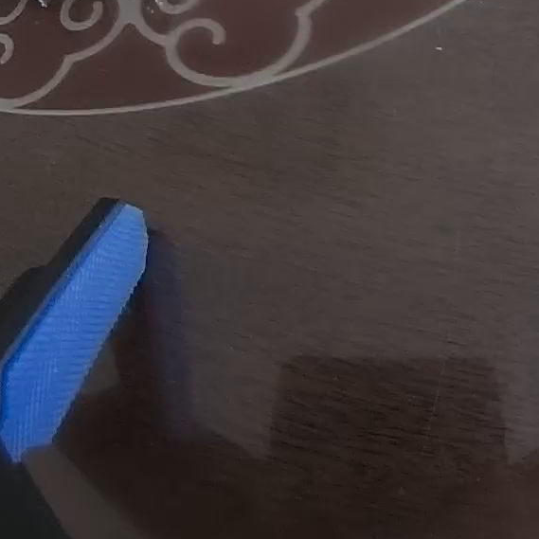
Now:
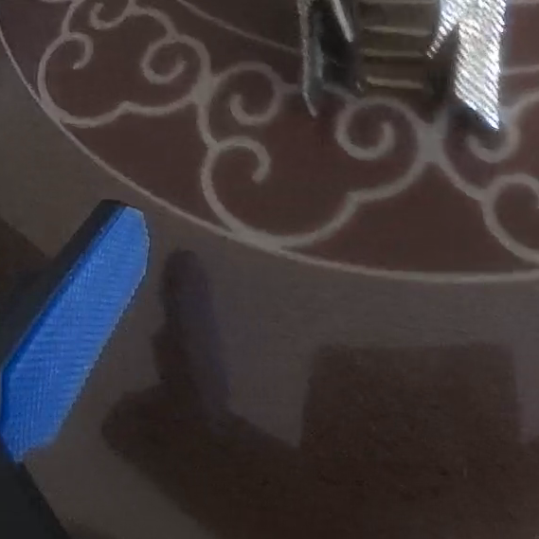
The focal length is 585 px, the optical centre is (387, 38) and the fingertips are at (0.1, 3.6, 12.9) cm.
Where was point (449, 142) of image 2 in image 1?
[144, 5]
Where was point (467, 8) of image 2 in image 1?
out of view
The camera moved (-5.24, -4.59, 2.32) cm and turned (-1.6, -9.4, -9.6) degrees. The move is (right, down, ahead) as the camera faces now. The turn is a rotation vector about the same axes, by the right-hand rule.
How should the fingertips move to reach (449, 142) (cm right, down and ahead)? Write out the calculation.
In image 1: (144, 5)
Lens distortion: too large to triangulate
Depth by eye ~ 13.3 cm
Right of the camera = (x - centre x) * depth / focal length = (449 - 387) * 13.3 / 585 = 1.4 cm
Down from the camera = (y - centre y) * depth / focal length = (142 - 38) * 13.3 / 585 = 2.4 cm
From the fingertips = (right, down, depth) - fingertips = (1.4, 2.4, 13.3) - (0.1, 3.6, 12.9) = (1.3, -1.2, 0.4) cm
If I closed now, would that point be between the fingertips? maybe
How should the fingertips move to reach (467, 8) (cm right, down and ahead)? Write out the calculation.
In image 1: out of view, so can't triangulate
Depth by eye ~ 12.8 cm
Right of the camera = (x - centre x) * depth / focal length = (467 - 387) * 12.8 / 585 = 1.8 cm
Down from the camera = (y - centre y) * depth / focal length = (8 - 38) * 12.8 / 585 = -0.7 cm
From the fingertips = (right, down, depth) - fingertips = (1.8, -0.7, 12.8) - (0.1, 3.6, 12.9) = (1.7, -4.3, -0.1) cm
If I closed now, would that point be between the fingertips? no
